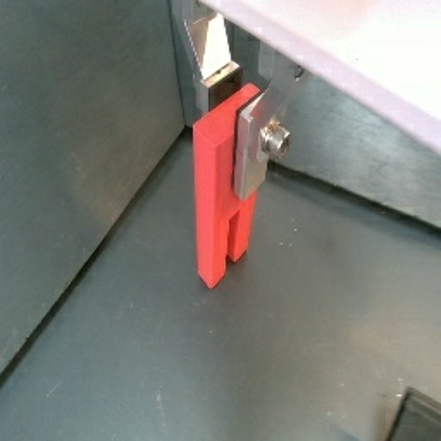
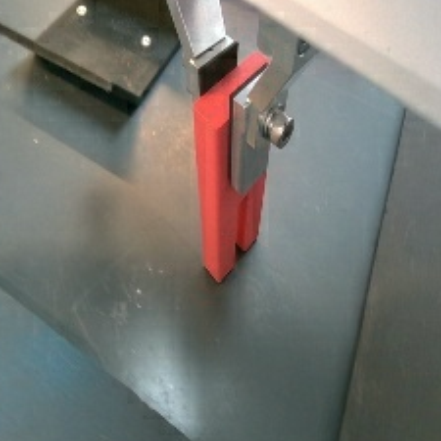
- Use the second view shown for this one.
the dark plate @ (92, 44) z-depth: 28 cm
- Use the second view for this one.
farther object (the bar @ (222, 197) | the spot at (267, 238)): the spot at (267, 238)
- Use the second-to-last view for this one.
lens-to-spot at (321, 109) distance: 23 cm
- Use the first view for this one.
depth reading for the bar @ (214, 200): 15 cm
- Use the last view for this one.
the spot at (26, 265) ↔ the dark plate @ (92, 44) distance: 17 cm
